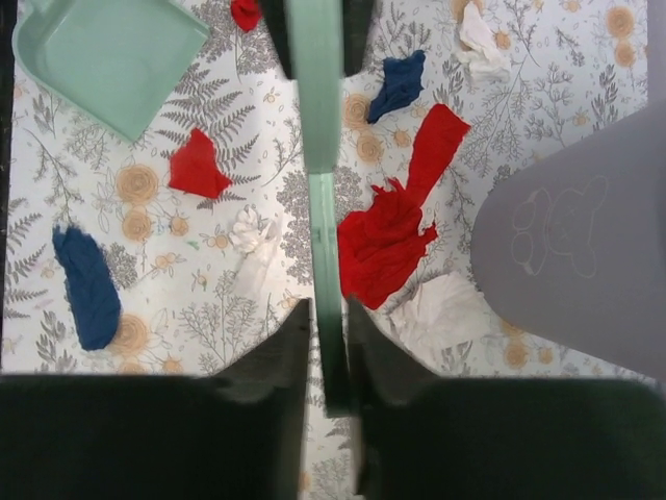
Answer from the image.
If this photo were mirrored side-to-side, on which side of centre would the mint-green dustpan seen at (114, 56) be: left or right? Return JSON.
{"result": "right"}
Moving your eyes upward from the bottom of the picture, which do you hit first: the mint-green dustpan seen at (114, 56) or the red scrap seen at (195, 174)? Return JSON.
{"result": "the red scrap"}
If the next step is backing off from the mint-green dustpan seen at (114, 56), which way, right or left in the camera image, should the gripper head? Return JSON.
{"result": "right"}
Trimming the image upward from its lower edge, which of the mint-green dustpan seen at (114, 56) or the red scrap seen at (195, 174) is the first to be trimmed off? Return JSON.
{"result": "the red scrap"}
